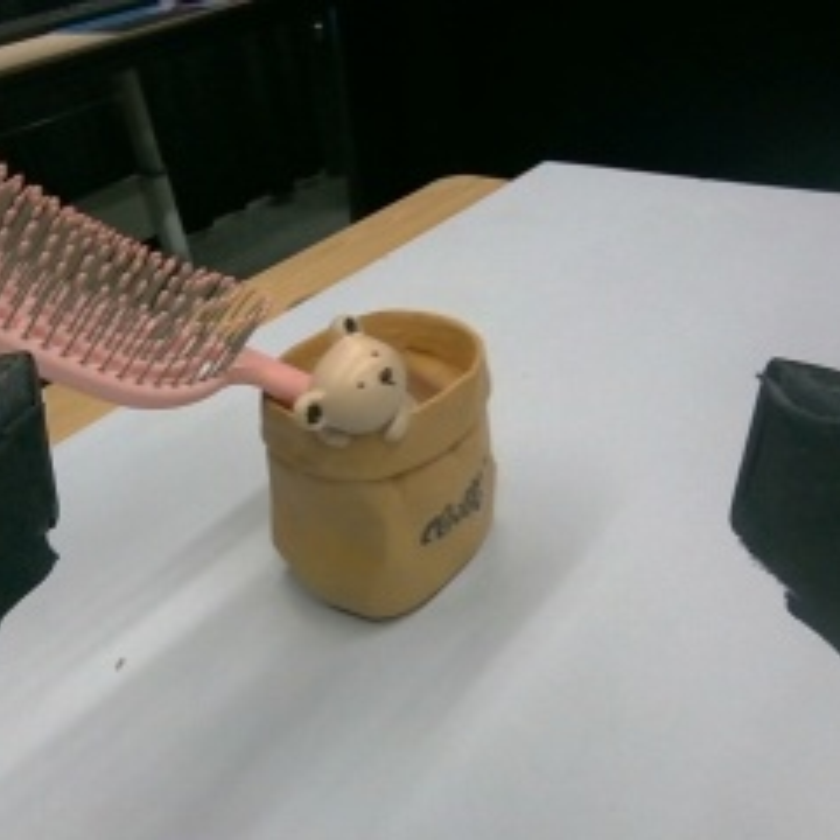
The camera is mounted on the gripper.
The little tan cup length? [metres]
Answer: 0.109 meters
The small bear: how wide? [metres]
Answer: 0.030 meters
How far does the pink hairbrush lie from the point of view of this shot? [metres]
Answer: 0.181 meters
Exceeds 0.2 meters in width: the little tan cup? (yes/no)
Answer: no
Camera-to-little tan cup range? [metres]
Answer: 0.226 meters
